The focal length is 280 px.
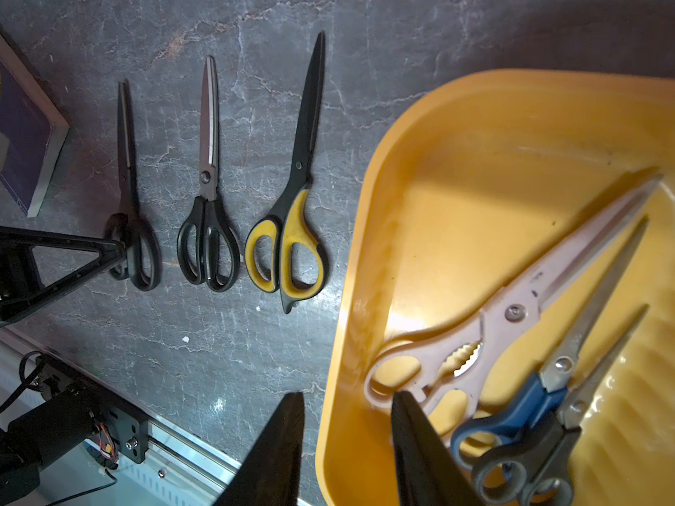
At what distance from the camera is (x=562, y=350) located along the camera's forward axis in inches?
6.49

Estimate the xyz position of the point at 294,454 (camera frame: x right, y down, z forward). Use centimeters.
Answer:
(-1.3, 5.5, 8.4)

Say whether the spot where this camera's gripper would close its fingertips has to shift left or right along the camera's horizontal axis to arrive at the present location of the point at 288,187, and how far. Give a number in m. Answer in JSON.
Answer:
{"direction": "left", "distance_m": 0.038}

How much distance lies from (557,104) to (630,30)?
77 millimetres

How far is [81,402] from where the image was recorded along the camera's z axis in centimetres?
36.1

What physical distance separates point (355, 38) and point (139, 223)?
0.243 m

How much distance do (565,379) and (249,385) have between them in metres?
0.250

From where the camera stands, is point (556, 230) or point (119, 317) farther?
point (119, 317)

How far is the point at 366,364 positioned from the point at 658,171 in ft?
0.624

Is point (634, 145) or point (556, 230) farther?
point (556, 230)

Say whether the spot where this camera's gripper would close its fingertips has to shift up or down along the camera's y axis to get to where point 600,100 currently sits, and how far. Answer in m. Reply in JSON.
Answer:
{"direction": "up", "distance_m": 0.098}

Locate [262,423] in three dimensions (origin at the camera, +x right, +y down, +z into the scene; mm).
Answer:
(-73, 155, 281)

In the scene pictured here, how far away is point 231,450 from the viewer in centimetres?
30.7

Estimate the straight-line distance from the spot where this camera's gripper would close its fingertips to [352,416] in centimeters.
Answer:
11.7

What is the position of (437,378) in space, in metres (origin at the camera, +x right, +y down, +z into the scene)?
(0.070, 0.082, 0.197)

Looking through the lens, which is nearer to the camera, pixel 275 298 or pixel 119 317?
pixel 275 298

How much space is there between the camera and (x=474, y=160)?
162 mm

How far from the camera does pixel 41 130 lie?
0.283 meters

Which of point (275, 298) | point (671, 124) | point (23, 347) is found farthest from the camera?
point (23, 347)

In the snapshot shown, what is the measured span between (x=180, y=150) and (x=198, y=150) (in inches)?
0.79

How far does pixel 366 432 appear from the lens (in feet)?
0.688

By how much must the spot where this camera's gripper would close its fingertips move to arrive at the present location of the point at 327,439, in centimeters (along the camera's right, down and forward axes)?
(-0.9, 5.1, 7.0)

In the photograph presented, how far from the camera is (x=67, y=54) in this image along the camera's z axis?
0.265 m

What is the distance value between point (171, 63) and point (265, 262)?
16.5 cm

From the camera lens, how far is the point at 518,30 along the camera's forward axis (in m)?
0.145

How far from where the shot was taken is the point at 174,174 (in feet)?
0.823

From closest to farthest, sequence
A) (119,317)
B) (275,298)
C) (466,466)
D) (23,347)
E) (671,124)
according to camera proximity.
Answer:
1. (671,124)
2. (466,466)
3. (275,298)
4. (119,317)
5. (23,347)
